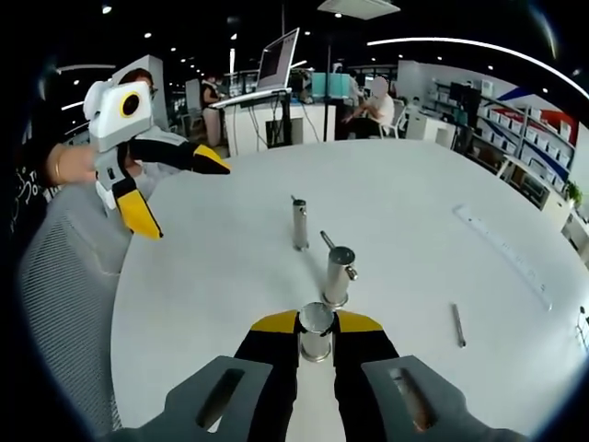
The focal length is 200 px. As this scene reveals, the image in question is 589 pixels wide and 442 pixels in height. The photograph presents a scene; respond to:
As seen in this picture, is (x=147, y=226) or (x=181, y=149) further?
(x=181, y=149)

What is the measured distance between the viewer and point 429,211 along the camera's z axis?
0.298 m

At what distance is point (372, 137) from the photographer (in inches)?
86.86

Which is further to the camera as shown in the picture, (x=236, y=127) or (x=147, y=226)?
(x=236, y=127)

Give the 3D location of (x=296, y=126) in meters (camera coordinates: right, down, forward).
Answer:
(-0.116, -1.121, 2.027)

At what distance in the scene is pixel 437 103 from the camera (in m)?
3.462

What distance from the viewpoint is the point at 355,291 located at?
18.6 cm

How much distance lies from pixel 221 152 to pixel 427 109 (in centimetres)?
503.8

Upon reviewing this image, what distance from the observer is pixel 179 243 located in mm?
235

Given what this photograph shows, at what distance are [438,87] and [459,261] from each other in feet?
18.707

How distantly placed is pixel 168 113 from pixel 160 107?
0.547 metres

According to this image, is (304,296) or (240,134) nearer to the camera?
(304,296)

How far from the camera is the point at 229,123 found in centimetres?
157.2

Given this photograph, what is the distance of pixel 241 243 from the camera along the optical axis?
0.239 meters

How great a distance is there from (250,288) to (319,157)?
0.389 m

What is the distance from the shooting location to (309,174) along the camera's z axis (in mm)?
397

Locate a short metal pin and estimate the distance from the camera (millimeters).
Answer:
(316, 343), 104 millimeters

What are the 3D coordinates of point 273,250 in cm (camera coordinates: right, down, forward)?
(-4.0, 3.0, 23.1)
